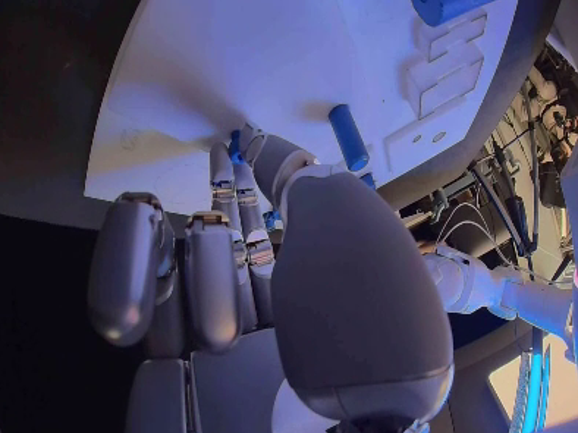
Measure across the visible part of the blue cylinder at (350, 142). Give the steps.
Real span ≈ 4.0 cm
Endpoints: (336, 106), (360, 167)
Span in pixels = √((360 - 336)² + (167 - 106)²) = 66 px
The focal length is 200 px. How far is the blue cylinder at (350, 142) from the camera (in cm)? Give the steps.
Distance from the camera = focal length · real span / span in pixels = 200 · 4.0 / 66 = 12.1 cm
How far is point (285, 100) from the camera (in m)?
0.127
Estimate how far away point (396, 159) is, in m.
0.257
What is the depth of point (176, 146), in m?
0.131
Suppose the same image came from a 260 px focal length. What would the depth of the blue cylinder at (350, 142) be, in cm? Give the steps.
Distance from the camera = focal length · real span / span in pixels = 260 · 4.0 / 66 = 15.8 cm
